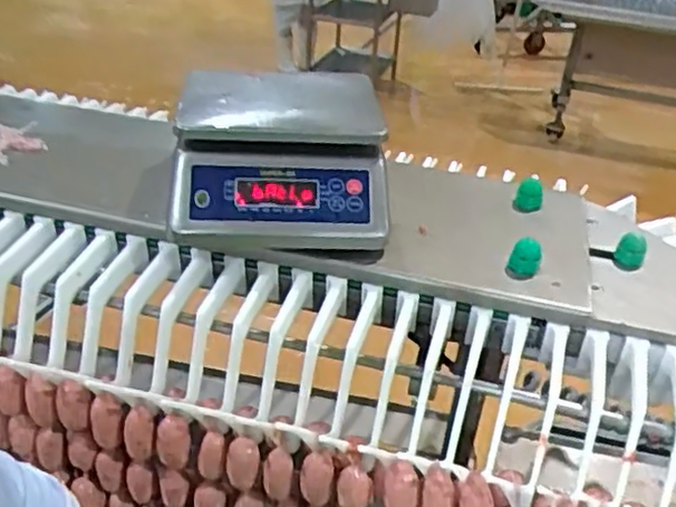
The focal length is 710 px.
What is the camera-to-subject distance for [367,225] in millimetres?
741

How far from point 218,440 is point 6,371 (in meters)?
0.228

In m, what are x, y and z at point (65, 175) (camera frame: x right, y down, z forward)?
(-0.317, -0.090, 0.831)

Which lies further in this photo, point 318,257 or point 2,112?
point 2,112

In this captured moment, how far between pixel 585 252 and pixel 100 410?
538 millimetres

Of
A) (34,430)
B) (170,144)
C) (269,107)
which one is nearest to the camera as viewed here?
(34,430)

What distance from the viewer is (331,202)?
740 mm

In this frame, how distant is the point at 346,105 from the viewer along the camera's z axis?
2.777 feet

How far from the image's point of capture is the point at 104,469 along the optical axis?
759 millimetres

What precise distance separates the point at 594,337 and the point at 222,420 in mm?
376

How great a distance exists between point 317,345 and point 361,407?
1.532 ft

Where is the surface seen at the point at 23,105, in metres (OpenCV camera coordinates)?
(-0.461, -0.217, 1.050)

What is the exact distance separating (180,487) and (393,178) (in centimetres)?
45.9

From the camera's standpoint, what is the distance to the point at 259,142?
2.434ft

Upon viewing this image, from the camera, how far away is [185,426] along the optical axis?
71.5 cm

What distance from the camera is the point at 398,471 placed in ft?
2.198

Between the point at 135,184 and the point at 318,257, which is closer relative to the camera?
the point at 318,257

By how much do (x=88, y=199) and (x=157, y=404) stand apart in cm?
24.9

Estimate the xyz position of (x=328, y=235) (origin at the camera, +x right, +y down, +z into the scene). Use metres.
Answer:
(-0.010, -0.019, 0.735)

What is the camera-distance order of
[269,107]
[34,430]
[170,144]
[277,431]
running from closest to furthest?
[277,431] → [34,430] → [269,107] → [170,144]

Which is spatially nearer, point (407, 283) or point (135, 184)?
point (407, 283)

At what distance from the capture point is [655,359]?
2.333 feet

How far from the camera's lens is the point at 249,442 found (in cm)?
70.5
